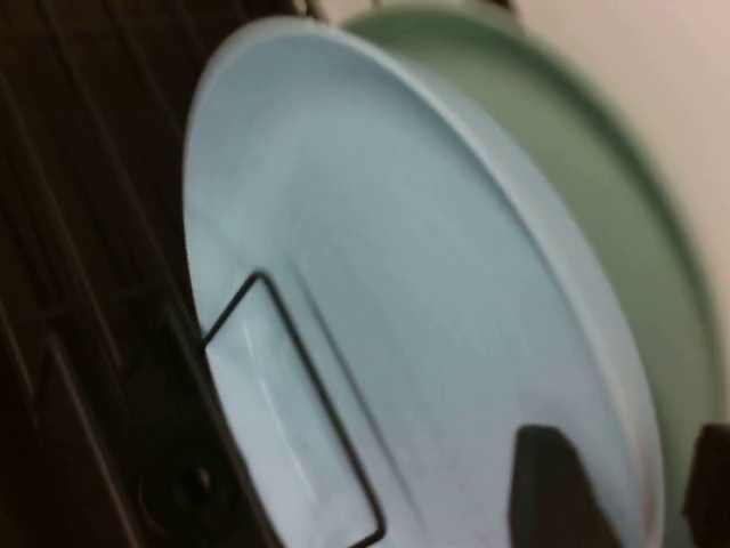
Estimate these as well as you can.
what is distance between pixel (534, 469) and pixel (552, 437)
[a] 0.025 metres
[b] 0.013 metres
b
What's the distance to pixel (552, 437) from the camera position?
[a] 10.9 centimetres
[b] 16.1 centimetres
a
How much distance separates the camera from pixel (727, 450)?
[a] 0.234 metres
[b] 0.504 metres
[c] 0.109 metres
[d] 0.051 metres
c
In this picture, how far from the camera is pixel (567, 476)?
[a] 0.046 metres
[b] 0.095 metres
b
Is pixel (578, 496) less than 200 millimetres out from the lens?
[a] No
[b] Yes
b
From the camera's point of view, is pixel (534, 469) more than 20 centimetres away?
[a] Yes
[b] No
b
